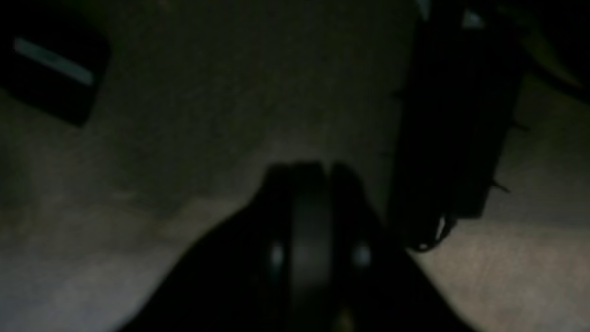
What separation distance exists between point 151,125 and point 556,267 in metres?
0.661

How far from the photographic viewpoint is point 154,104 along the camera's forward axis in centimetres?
69.6

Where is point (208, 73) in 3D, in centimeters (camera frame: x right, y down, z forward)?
(-10.9, -11.5, 67.3)

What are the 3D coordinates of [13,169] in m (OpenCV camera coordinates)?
(-0.406, 0.006, 0.750)

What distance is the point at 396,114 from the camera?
0.685 m

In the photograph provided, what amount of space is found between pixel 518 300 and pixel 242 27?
0.623 meters

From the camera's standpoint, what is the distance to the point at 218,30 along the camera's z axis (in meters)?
0.649

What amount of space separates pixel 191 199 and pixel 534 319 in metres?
0.618

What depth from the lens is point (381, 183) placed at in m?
0.736

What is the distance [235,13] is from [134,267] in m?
0.435

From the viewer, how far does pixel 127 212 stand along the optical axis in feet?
2.550

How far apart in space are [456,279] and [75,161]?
0.614m

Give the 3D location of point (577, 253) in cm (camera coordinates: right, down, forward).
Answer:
(44.7, 13.9, 80.1)

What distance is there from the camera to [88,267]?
2.717ft

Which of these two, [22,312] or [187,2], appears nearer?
[187,2]

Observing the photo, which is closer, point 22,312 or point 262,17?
point 262,17

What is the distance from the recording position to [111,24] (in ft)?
2.131

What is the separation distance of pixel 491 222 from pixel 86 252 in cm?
63.4

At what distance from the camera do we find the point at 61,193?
765 mm

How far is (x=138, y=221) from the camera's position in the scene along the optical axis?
30.86 inches
